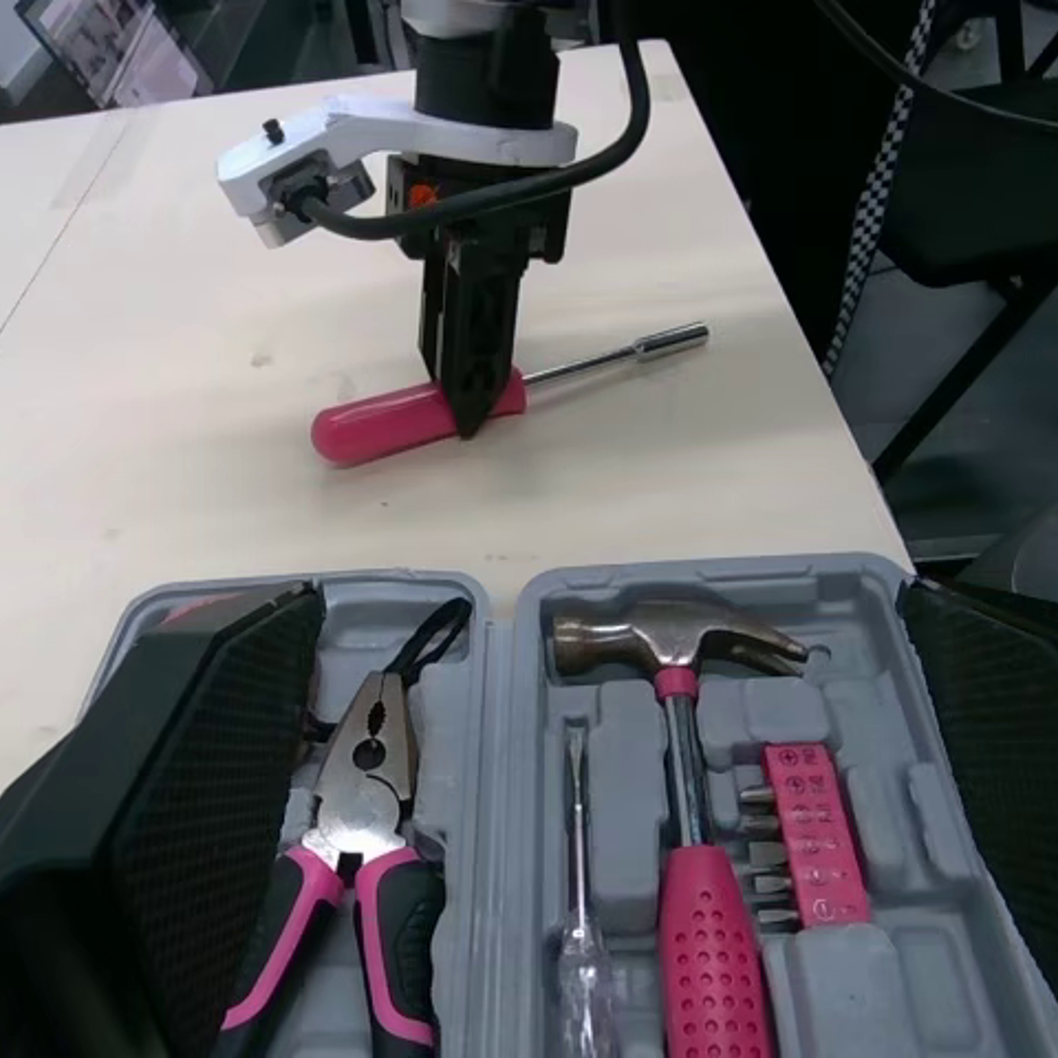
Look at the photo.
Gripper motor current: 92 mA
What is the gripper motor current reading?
The gripper motor current is 92 mA.
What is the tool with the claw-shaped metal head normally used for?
Driving and pulling out nails
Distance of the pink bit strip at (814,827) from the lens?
Roughly 21.1 cm from the viewpoint.
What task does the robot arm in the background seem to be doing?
It seems to be picking up or putting down a pink-handled tool on the table.
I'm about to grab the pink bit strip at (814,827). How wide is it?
Approximately 1.7 cm.
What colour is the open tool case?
Grey
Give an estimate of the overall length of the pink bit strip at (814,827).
Somewhere around 4.4 cm.
